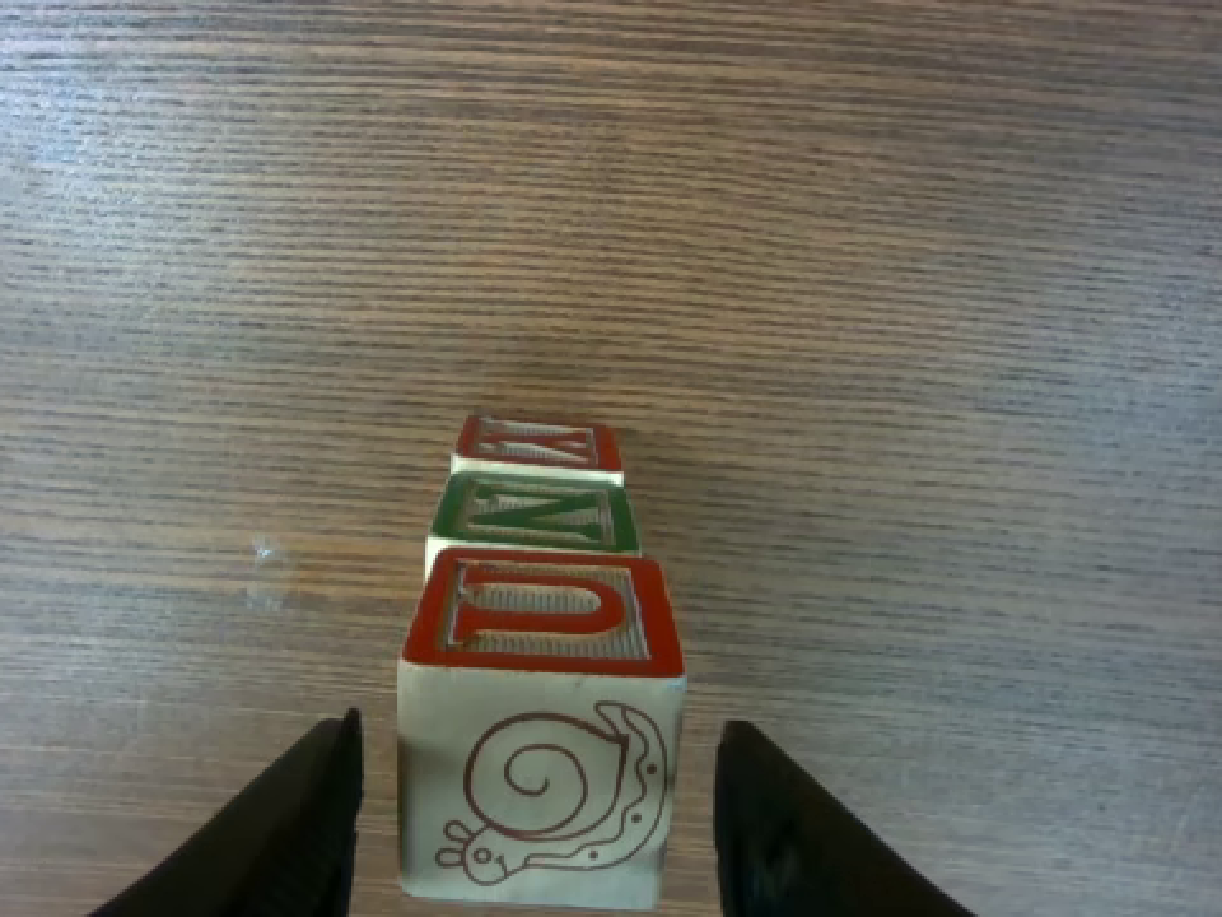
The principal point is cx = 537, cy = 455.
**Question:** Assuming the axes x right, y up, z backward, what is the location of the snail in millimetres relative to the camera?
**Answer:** (0, -31, -87)

